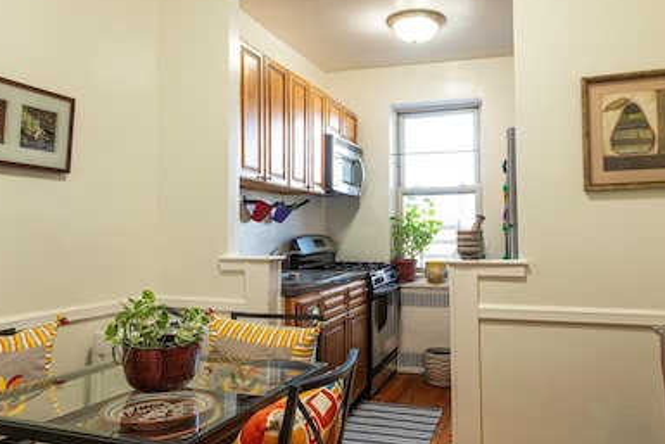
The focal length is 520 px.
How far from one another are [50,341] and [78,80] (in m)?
1.11

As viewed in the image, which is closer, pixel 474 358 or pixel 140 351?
pixel 140 351

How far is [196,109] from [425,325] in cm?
279

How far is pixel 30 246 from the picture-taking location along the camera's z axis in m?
2.12

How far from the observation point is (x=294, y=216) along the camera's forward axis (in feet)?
14.7

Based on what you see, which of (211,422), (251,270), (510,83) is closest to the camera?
(211,422)

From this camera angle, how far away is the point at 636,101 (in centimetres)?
196

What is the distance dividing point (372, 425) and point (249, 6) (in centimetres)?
282

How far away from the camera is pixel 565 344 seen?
6.81 feet

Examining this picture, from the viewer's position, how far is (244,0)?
131 inches

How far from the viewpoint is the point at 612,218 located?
6.59 feet

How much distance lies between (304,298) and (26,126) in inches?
62.1

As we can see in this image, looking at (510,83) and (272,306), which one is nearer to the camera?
(272,306)

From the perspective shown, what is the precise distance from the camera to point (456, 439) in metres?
2.24

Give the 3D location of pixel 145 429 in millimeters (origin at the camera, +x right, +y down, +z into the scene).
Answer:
(-443, 495, 1301)

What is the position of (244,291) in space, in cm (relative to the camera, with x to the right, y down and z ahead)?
(-42, 33, 259)

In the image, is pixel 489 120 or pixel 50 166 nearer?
pixel 50 166

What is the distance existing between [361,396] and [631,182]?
8.25 feet

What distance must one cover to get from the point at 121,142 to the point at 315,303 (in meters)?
1.34

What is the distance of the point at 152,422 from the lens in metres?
1.35

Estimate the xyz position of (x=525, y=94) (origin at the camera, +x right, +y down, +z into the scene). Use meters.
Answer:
(0.81, -0.53, 2.13)

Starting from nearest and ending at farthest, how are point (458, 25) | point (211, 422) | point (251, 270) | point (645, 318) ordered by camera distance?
point (211, 422), point (645, 318), point (251, 270), point (458, 25)

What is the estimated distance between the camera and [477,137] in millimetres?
4690
